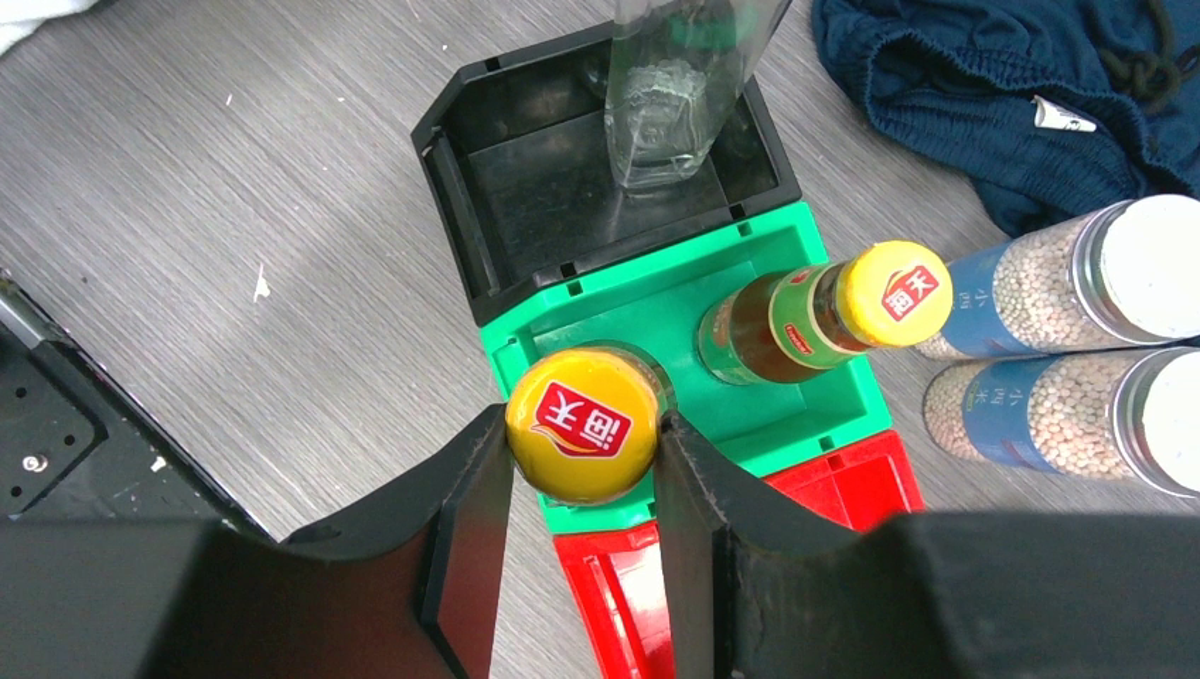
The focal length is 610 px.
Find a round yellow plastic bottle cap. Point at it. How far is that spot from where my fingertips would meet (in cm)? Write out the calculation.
Where the fingertips would meet: pixel (580, 421), depth ≈ 14.9 cm
Round yellow plastic bottle cap: pixel (580, 418), depth ≈ 12.5 cm
Ahead = object depth - fingertip depth = 12.5 - 14.9 = -2.4 cm
Right of the fingertips ≈ 0.1 cm
Down from the fingertips ≈ -0.4 cm
Distance = sqrt(ahead^2 + right^2 + down^2) = sqrt((-2.4)^2 + 0.1^2 + (-0.4)^2) = 2.4 cm
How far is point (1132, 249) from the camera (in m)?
0.23
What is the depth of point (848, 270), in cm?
19.0
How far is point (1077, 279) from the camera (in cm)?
24.5
